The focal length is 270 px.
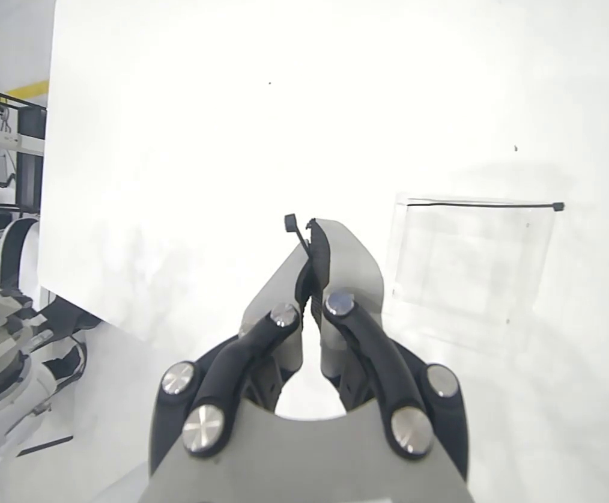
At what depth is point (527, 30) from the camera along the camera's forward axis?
17.3 centimetres

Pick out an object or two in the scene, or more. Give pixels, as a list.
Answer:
- spare zip tie (481, 206)
- clear tray (535, 265)

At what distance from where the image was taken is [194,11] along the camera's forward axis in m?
0.34

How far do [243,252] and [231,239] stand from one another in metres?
0.03

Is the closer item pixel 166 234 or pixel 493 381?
pixel 493 381

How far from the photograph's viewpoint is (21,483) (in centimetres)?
236.0

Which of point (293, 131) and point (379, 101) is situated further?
point (293, 131)

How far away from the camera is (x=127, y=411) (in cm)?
163.8

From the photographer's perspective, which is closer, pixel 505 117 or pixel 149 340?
pixel 505 117

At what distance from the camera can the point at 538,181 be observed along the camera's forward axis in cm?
17.6

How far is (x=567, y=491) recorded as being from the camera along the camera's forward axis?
0.18 meters

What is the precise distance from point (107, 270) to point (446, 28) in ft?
1.87

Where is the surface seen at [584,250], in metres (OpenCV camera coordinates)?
(0.194, -0.001, 0.165)

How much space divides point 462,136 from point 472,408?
221 mm

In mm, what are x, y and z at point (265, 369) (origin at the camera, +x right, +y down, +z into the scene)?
(-11, 34, 82)

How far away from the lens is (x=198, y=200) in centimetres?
36.8

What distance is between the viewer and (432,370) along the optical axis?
71 mm

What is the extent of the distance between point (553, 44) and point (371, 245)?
0.20m
